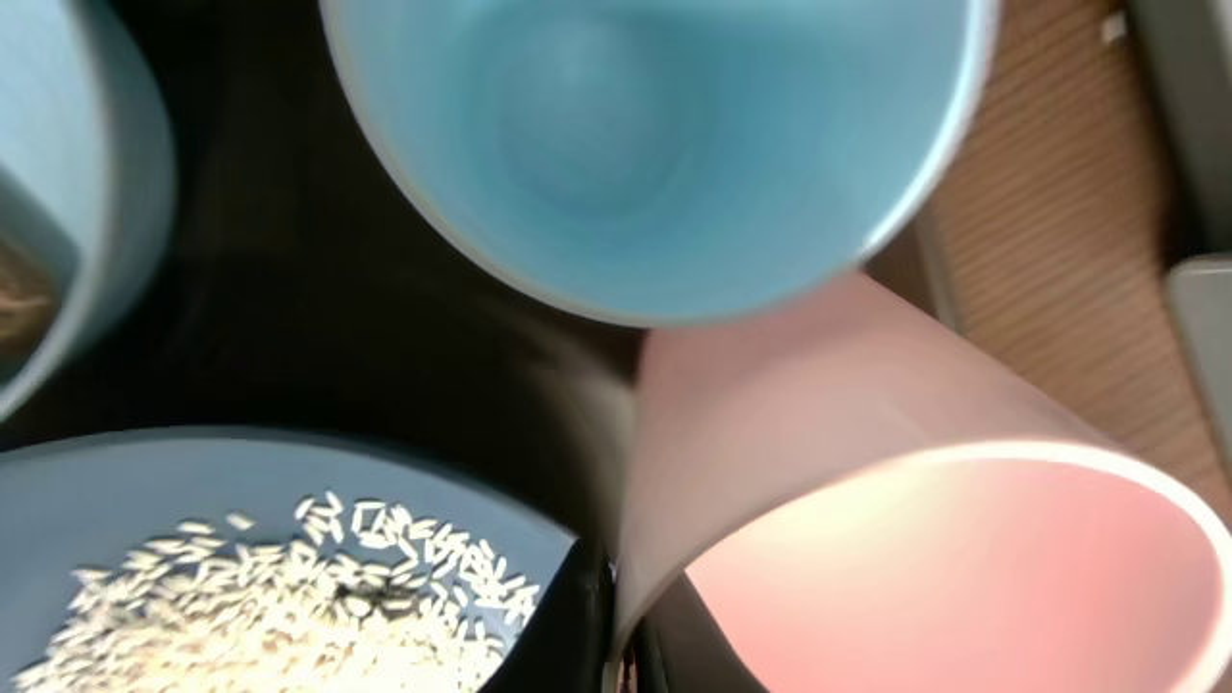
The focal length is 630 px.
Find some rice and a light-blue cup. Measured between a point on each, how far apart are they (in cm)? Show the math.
Rice: pixel (220, 615), depth: about 15.2 cm
Light-blue cup: pixel (665, 154), depth: about 15.1 cm
Difference in the image plane: about 15.6 cm
Depth difference = 15.2 - 15.1 = 0.1 cm
Straight-line distance = sqrt(difference in the image plane^2 + depth difference^2) = sqrt(15.6^2 + 0.1^2) = 15.6 cm
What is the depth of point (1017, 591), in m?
0.105
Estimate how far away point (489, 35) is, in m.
0.139
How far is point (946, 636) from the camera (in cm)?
11.0
